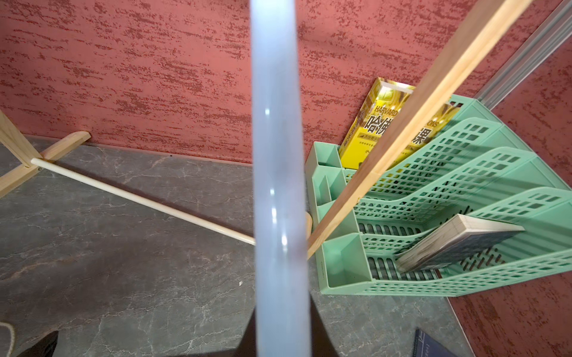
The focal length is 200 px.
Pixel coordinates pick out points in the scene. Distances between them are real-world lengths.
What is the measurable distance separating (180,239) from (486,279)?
562 millimetres

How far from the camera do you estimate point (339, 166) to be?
0.504m

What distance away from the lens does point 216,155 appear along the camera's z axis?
0.566m

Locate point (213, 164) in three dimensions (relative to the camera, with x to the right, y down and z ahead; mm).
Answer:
(-185, -27, 535)

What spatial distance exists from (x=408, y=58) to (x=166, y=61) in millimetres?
471

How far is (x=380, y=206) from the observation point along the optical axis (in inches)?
18.81

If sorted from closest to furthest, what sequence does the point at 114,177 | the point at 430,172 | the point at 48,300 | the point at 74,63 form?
the point at 48,300 < the point at 74,63 < the point at 114,177 < the point at 430,172

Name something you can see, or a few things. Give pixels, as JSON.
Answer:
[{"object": "hanger", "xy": [279, 155]}]

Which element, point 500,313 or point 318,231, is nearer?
point 318,231

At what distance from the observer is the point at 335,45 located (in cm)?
37.3

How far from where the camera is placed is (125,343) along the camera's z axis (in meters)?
0.297

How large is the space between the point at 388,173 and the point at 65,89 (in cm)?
75.2

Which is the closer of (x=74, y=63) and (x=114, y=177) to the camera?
(x=74, y=63)

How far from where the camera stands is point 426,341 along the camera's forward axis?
37.6cm

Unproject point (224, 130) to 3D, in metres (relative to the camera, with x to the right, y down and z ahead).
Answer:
(-0.147, -0.106, 0.506)

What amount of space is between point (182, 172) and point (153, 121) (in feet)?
0.428

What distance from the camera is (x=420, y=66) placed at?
0.406 metres

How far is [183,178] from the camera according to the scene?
1.609 ft
